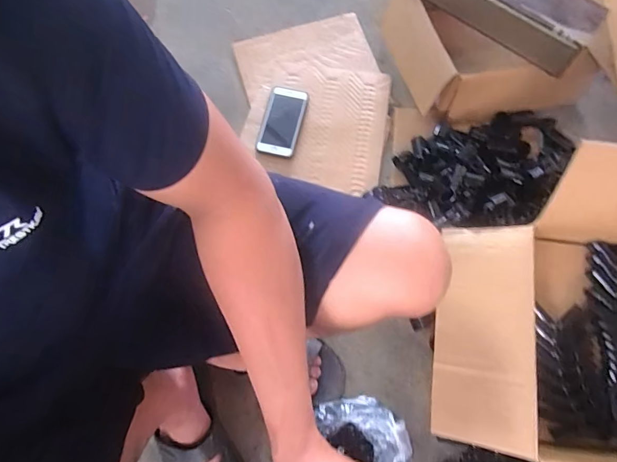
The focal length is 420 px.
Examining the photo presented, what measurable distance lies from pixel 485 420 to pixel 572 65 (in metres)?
0.61

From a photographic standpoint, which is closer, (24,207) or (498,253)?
(24,207)

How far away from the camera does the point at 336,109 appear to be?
0.89 meters

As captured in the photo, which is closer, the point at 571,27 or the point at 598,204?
the point at 598,204

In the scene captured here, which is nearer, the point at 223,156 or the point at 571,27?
the point at 223,156

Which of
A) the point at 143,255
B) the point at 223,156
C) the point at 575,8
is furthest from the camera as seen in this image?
the point at 575,8

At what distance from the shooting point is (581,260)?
0.68m

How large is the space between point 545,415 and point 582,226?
0.29 metres

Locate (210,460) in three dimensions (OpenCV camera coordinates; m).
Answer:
(-0.148, 0.346, 0.656)

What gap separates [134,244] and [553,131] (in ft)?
2.79

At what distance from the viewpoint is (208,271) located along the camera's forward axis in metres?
0.39

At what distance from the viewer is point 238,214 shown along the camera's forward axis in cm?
36.6

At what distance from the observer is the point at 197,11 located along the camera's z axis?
103.5 centimetres

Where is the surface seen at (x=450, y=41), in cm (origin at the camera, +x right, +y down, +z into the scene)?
(33.1, -44.4, 93.8)

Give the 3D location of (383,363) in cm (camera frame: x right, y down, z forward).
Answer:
(13.1, 23.0, 73.4)

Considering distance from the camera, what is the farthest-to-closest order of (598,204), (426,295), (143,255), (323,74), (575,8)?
(323,74), (575,8), (598,204), (143,255), (426,295)

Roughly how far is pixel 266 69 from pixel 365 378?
684 millimetres

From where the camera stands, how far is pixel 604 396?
0.60 metres

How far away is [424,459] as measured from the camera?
2.255 ft

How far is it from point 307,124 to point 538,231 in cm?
49.6

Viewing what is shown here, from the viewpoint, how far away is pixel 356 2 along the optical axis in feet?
3.21

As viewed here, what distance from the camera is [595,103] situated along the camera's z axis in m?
0.91

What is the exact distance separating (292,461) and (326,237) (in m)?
0.20
